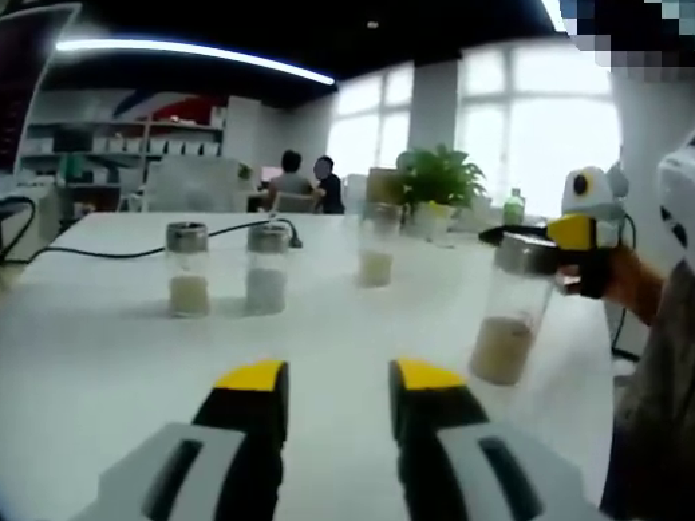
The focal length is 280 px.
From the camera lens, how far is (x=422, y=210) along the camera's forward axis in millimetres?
1019

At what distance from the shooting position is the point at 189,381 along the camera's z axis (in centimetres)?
16.8

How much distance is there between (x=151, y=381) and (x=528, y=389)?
0.31 meters

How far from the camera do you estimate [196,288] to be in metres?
0.26

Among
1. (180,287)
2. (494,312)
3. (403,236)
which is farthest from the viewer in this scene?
(403,236)

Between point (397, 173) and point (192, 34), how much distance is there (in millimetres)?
3761

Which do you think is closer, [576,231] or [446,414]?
[446,414]

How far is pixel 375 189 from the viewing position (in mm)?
1231

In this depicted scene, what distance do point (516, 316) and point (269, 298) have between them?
243mm

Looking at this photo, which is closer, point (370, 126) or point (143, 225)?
point (143, 225)

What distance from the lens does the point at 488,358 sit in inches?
8.28

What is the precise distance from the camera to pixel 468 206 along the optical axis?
105.6 cm

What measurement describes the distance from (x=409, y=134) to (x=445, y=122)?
0.51m

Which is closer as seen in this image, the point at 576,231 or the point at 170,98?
the point at 576,231

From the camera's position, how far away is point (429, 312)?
0.36 metres

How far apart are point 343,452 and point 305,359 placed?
0.10 meters

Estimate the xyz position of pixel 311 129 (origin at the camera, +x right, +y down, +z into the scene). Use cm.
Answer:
(-63.6, -232.5, 457.6)

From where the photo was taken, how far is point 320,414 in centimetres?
16.8

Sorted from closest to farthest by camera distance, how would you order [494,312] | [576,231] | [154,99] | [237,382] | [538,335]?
[237,382] → [576,231] → [494,312] → [538,335] → [154,99]

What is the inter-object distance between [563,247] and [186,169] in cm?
158.1

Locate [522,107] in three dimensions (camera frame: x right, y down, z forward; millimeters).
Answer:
(1677, -1390, 1967)

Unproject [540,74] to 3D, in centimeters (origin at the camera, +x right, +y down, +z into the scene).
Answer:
(185.8, -169.6, 172.7)

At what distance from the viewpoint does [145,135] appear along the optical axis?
134.63 inches
